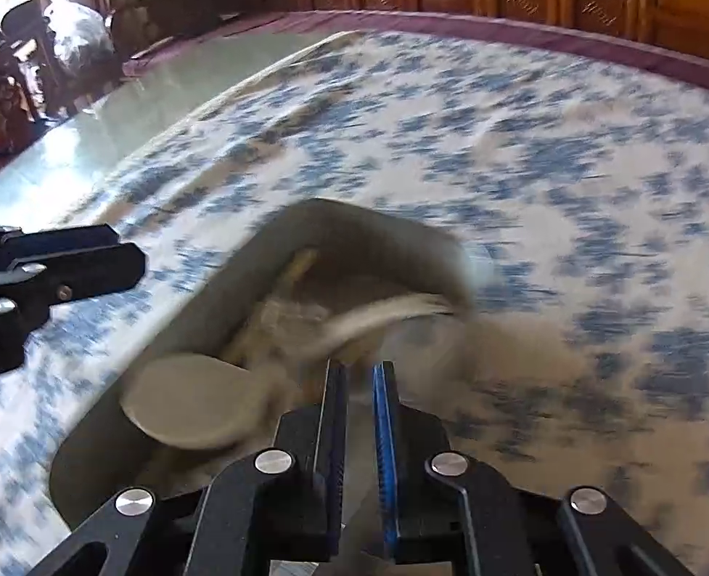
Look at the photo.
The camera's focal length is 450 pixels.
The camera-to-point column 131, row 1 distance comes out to 136.5 centimeters.
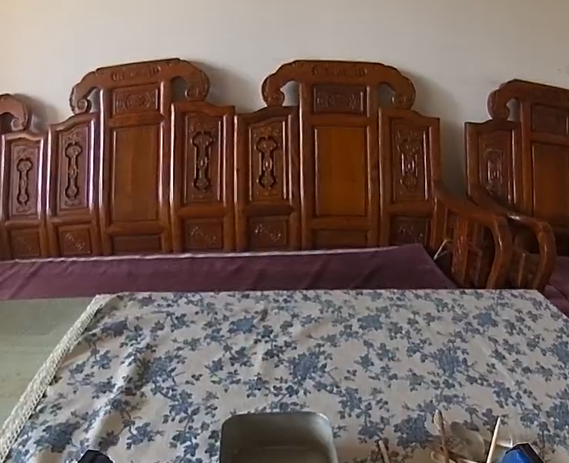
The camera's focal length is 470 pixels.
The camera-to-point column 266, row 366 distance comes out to 70.2 centimeters.
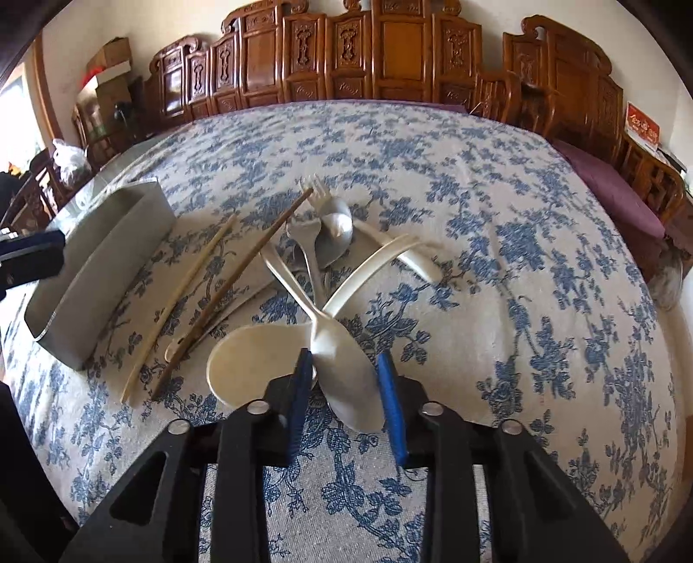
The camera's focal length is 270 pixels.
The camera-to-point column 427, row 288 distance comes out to 17.2 centimeters.
